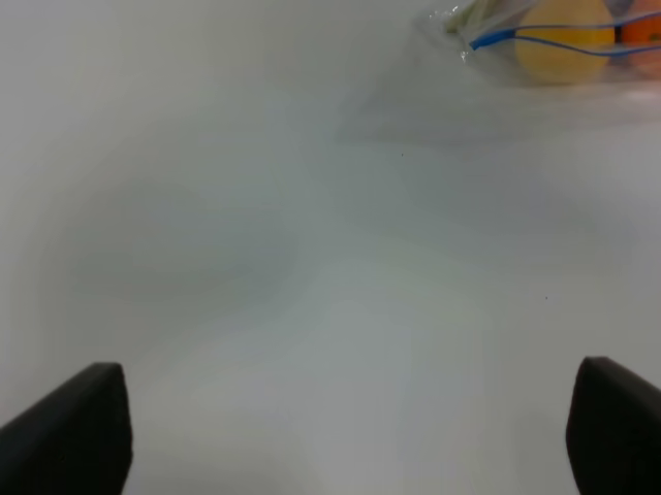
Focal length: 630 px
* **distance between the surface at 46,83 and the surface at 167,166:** 179 millimetres
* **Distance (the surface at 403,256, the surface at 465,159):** 109 millimetres
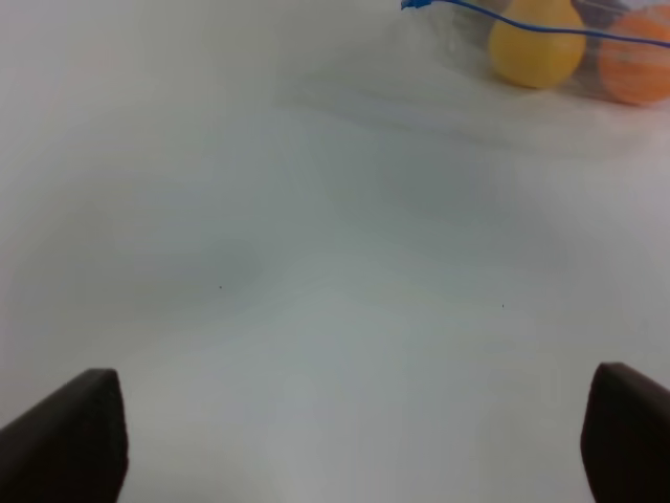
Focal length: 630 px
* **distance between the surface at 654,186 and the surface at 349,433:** 307 millimetres
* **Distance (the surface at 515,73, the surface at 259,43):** 241 millimetres
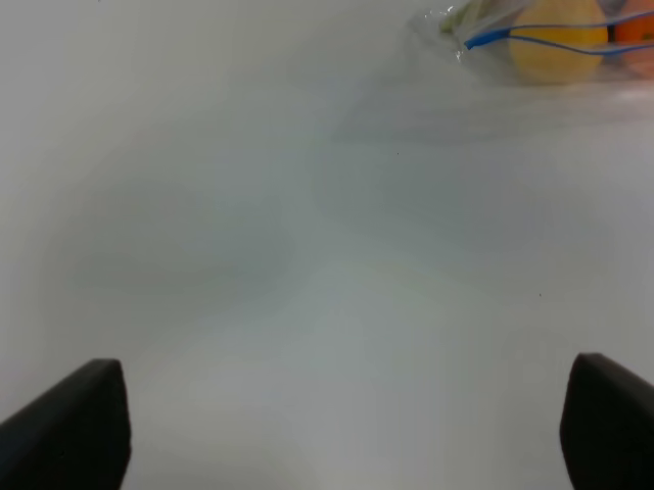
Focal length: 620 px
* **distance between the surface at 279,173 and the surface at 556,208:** 212 millimetres
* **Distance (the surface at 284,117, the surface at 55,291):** 232 millimetres
